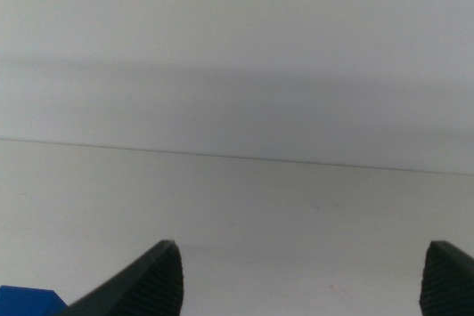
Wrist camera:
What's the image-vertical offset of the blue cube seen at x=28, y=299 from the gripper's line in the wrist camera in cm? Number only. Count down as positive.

+16.8

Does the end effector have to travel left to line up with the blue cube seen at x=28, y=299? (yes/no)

Yes.

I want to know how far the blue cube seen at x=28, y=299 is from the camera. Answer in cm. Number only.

36.1

